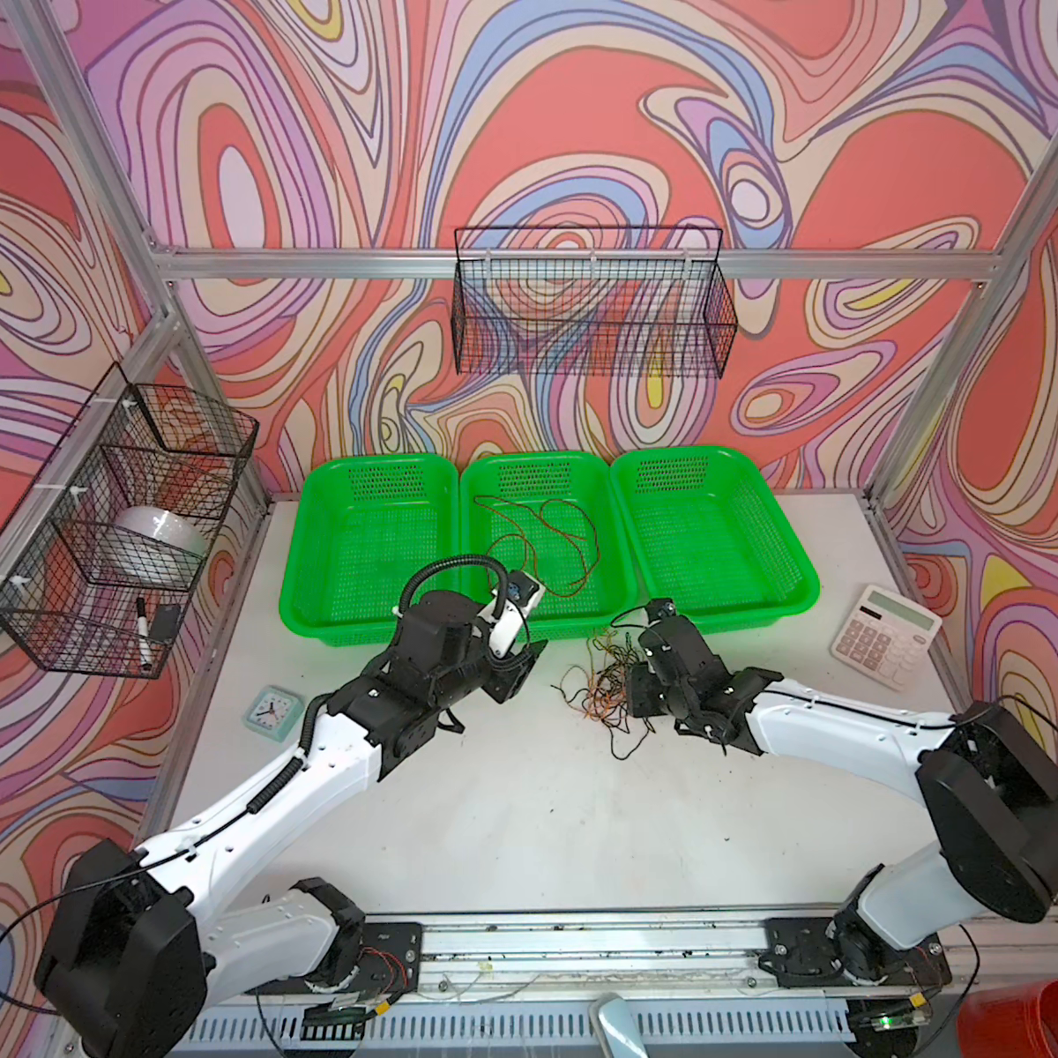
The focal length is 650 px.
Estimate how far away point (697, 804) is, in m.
0.867
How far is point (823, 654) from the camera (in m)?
1.018
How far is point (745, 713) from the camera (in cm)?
62.9
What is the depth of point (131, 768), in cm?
87.8
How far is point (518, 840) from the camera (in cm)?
84.5
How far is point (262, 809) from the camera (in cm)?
46.7
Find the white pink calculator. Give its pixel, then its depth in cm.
(875, 638), 101.8 cm
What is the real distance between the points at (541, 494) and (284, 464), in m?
0.487
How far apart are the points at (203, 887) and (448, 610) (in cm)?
28.4
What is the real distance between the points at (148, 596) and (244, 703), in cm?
24.4
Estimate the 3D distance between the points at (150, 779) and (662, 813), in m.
0.723
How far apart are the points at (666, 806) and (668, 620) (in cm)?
28.6
